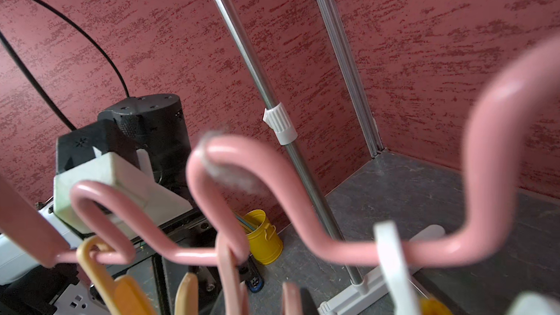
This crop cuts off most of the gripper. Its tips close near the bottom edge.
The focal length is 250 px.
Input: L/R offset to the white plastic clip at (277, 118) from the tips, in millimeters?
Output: 11 mm to the right
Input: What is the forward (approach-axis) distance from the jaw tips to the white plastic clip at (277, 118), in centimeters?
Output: ~25.4 cm
